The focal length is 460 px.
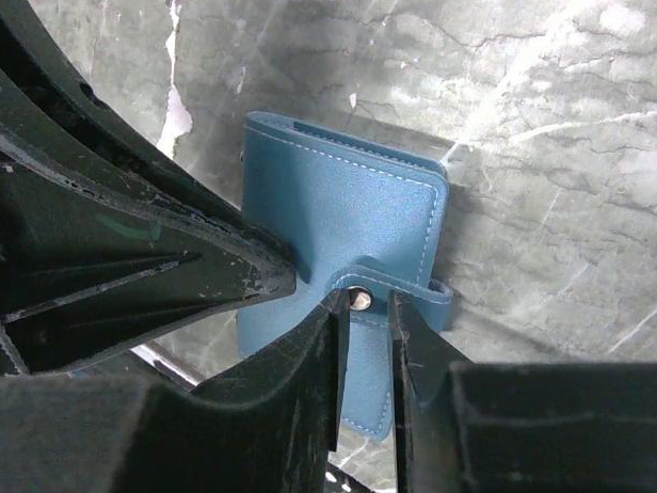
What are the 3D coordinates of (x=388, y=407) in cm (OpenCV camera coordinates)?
(2.3, 5.9, 17.0)

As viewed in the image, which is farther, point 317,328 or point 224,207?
point 224,207

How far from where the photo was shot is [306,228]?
0.531 feet

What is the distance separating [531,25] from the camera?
117mm

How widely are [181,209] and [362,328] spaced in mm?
69

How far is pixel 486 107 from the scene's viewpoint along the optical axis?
13.0cm

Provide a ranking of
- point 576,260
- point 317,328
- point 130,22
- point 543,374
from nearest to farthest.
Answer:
point 543,374 < point 317,328 < point 576,260 < point 130,22

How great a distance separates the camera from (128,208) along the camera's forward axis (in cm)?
12.5

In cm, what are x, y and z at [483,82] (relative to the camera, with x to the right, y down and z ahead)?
(4.5, -4.7, 12.8)

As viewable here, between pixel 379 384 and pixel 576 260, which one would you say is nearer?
pixel 576 260

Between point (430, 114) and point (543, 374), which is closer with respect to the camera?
point (543, 374)

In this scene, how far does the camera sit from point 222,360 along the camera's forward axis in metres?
0.241

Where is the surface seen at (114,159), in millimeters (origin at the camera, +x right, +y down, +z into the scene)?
(-60, -25, 139)

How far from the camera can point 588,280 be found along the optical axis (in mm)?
129

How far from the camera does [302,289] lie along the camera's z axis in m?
0.173

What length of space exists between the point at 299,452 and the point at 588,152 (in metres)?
0.106

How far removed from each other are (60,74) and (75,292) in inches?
2.33

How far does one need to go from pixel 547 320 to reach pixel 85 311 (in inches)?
5.55

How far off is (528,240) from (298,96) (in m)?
0.093

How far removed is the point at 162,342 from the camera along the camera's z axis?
0.873 ft

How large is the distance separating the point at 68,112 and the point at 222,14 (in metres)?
0.071

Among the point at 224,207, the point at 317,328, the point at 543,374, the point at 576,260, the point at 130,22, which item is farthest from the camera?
the point at 130,22

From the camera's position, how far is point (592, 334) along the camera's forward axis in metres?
0.133
